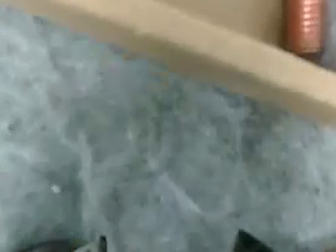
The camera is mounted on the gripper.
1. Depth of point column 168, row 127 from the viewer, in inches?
~5.1 inches
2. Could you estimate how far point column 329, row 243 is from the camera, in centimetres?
~14.0 centimetres
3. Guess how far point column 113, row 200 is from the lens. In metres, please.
~0.128 metres
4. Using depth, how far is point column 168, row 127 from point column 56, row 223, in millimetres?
~34 millimetres
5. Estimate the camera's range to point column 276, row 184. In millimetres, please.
~135 millimetres
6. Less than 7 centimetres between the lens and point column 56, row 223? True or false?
False
